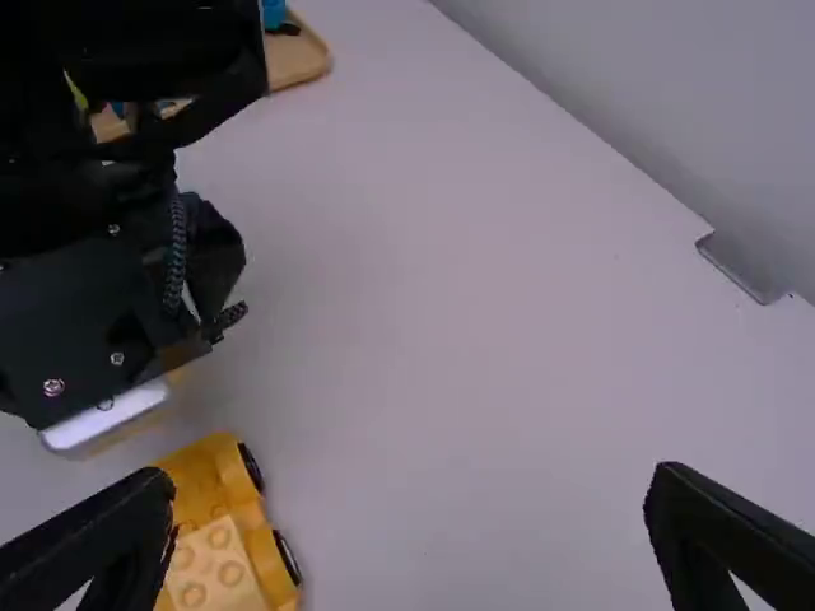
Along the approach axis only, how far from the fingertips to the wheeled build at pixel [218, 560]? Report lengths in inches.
I'd say 2.8 in.
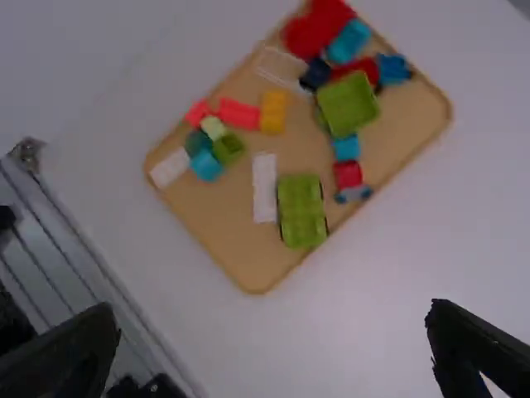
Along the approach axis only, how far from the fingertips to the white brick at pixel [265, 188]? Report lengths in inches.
I'd say 13.5 in.
